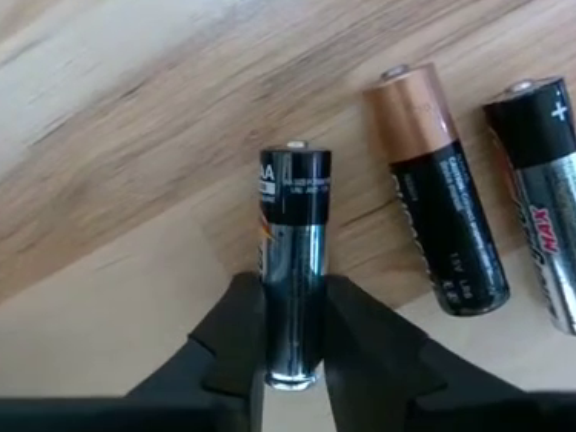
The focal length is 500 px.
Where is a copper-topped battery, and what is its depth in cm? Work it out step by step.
Position in the image: (413, 129)
Edge pixels: (393, 68), (422, 154)
Size in the image = √((422 − 393)² + (154 − 68)²) = 91 px
True size ≈ 1.7 cm
Distance from the camera = focal length × true size / size in the image = 500 × 1.7 / 91 = 9.3 cm
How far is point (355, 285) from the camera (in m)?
0.10
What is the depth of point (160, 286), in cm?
11.3
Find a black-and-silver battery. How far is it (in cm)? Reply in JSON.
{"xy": [530, 114], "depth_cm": 8.6}
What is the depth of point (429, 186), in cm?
9.2
